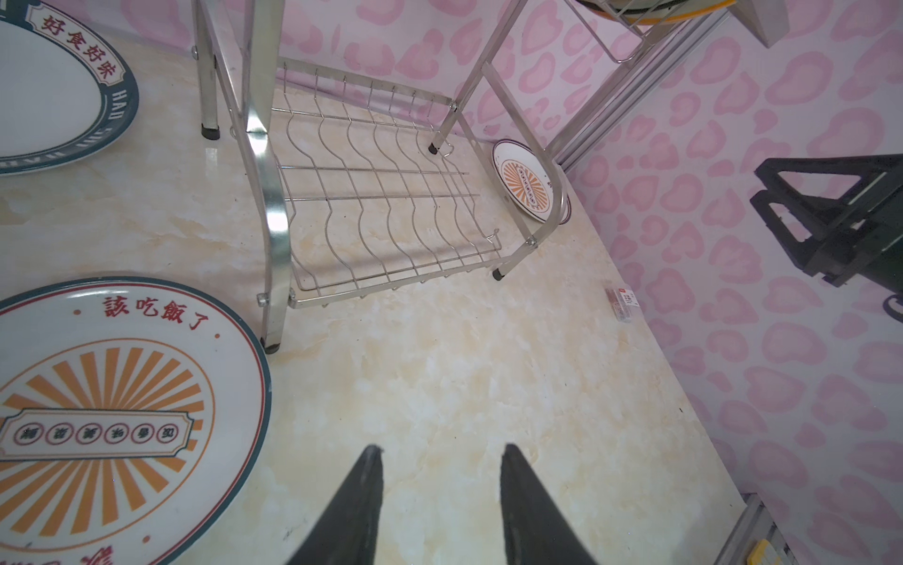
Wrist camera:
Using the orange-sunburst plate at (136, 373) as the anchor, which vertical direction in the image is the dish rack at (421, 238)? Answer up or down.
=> up
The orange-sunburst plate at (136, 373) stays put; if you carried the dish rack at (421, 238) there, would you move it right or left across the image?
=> left
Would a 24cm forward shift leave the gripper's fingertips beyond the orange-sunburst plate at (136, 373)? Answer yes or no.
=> yes
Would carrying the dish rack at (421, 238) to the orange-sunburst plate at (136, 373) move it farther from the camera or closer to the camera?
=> closer
